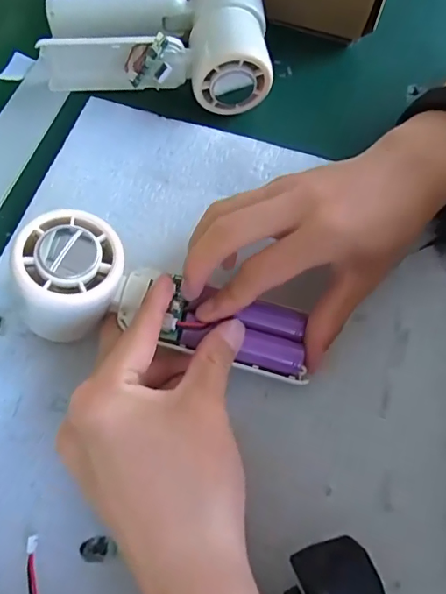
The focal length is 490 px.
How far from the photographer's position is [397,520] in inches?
10.43

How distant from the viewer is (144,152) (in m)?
0.333

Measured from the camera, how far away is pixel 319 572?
0.214 m

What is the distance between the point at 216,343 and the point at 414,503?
0.126 m

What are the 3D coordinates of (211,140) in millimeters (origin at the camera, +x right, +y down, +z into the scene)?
(-8, -111, 339)

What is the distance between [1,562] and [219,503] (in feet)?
0.382

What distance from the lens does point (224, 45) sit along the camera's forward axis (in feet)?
1.143

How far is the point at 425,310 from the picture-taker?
306 millimetres

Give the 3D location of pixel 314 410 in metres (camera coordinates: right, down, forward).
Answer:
(0.047, 0.060, 0.281)

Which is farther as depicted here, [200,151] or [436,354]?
[200,151]

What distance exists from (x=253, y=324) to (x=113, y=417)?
10.4 cm

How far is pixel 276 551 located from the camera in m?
0.253

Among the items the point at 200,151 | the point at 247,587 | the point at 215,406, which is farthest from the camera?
the point at 200,151

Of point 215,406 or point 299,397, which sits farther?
point 299,397

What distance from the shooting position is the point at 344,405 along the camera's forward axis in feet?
0.929

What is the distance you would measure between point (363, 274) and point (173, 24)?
0.248 metres

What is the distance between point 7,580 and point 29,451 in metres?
0.055

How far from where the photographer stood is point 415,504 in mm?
270

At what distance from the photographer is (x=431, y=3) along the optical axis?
30.13 inches

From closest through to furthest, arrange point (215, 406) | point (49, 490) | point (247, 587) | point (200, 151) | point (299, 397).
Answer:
point (247, 587) → point (215, 406) → point (49, 490) → point (299, 397) → point (200, 151)

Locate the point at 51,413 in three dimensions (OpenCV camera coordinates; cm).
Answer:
(-9.2, 6.1, 26.2)

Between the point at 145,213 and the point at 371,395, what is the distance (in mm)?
170
